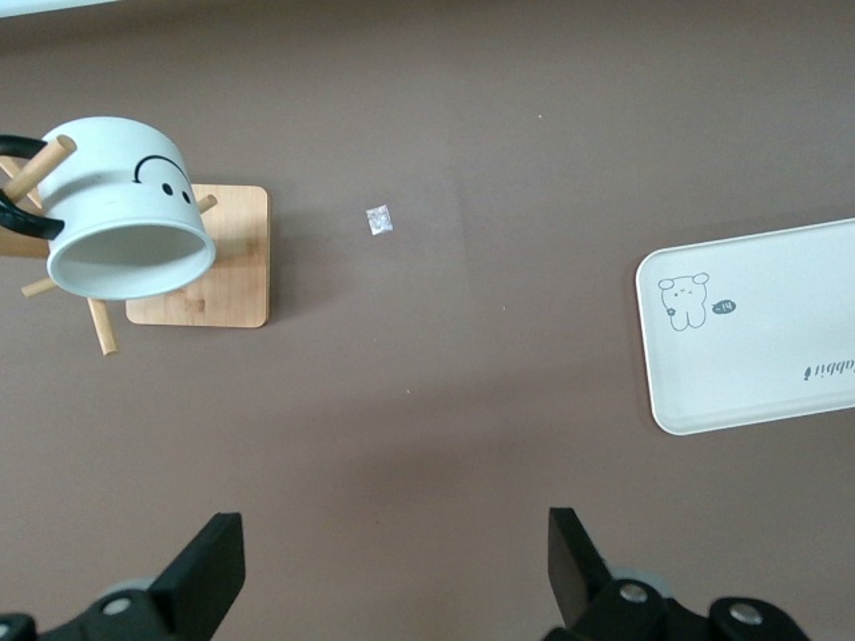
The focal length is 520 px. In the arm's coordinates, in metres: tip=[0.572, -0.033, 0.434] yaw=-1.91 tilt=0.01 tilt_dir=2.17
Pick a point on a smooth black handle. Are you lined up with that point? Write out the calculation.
Smooth black handle: pixel (16, 219)
Going straight down, the gripper lands at: (425, 344)
Offset right in the picture ~ -0.212 m
Offset up in the picture ~ 0.114 m
Picture right, in the arm's axes = (cos(yaw), sin(yaw)) = (cos(-1.91), sin(-1.91)) = (-0.333, -0.943)
Picture up, in the arm's axes = (-sin(yaw), cos(yaw)) = (0.943, -0.333)
Move = offset right * picture right + offset up * picture up = -0.212 * (-0.333, -0.943) + 0.114 * (0.943, -0.333) = (0.178, 0.162) m
Goal = tip + move = (0.572, -0.033) + (0.178, 0.162) = (0.750, 0.129) m
Length of the move = sqrt(0.178**2 + 0.162**2) = 0.241 m
Lined up (within 0.02 m)? 0.241 >= 0.02, so no
